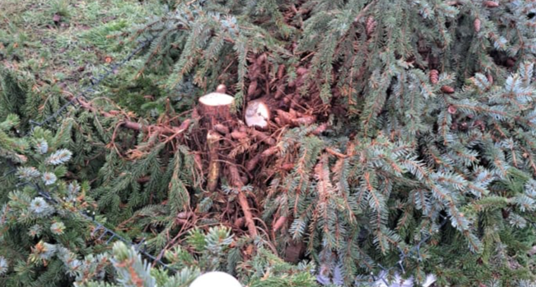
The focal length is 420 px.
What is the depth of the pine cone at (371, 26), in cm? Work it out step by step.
Edges: (373, 16), (367, 34)
Real size: about 9.1 cm
Size in the image = sqrt((373 - 367)^2 + (34 - 16)^2) = 19 px
Depth = focal length * real size / size in the image = 420 * 9.1 / 19 = 201.2 cm
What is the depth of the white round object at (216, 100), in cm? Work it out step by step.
Edges: (198, 99), (234, 99)
Real size: about 18.8 cm
Size in the image = 234 - 198 = 36 px
Depth = focal length * real size / size in the image = 420 * 18.8 / 36 = 219.3 cm
